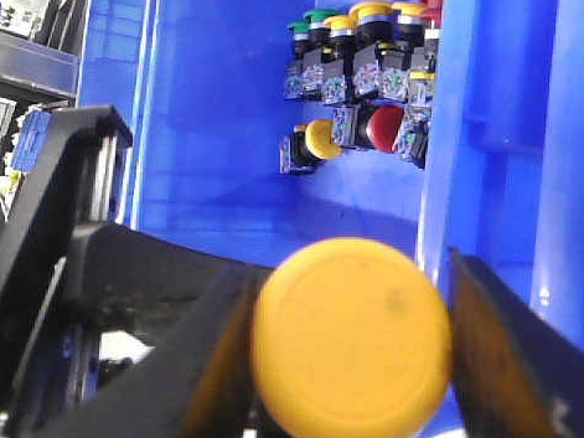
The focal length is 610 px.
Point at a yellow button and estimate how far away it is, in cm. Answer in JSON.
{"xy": [351, 339], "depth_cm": 9.9}
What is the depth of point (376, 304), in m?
0.102
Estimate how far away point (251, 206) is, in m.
0.599
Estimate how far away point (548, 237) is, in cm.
15.4
